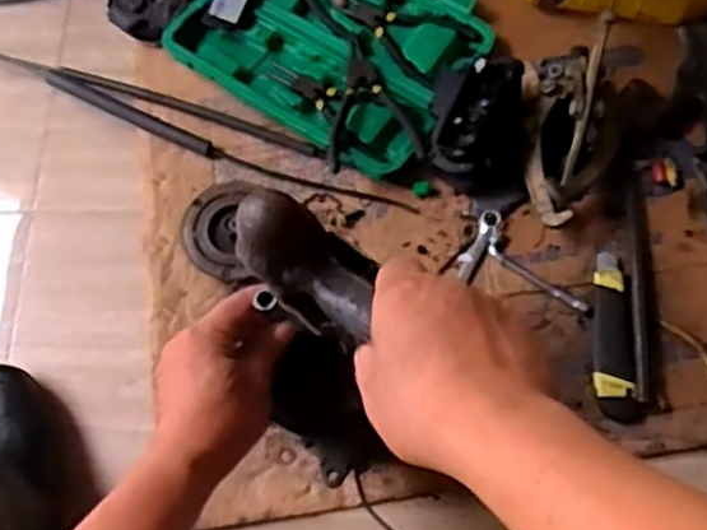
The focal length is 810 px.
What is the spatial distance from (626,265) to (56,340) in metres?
0.549

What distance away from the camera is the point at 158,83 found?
0.916 m

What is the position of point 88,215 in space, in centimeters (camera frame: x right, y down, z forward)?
(-26.7, -4.8, 85.5)

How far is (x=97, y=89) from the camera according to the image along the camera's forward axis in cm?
92.8

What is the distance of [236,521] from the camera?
28.31 inches

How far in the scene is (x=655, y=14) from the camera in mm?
829

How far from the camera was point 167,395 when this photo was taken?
1.631 feet

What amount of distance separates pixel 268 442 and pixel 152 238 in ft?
0.795

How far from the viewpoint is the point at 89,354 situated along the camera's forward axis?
2.639 feet

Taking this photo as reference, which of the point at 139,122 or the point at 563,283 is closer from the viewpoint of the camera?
the point at 563,283

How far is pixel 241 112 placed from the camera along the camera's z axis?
0.881 metres

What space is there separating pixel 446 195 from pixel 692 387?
30.1cm

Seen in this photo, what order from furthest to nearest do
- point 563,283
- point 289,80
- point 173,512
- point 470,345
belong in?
1. point 289,80
2. point 563,283
3. point 173,512
4. point 470,345

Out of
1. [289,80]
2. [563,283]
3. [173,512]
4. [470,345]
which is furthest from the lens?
[289,80]

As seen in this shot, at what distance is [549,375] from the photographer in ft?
2.430

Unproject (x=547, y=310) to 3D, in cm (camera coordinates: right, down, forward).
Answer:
(18.6, 4.3, 76.3)

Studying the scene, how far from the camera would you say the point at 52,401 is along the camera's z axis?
78.3 cm

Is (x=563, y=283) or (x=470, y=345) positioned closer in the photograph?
(x=470, y=345)

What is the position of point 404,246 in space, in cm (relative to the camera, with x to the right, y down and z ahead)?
(5.1, -1.8, 80.4)

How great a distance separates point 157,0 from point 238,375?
590 millimetres

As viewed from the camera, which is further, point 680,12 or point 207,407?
point 680,12

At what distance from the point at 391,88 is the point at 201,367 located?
44.4 centimetres

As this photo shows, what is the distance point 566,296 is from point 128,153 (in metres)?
0.480
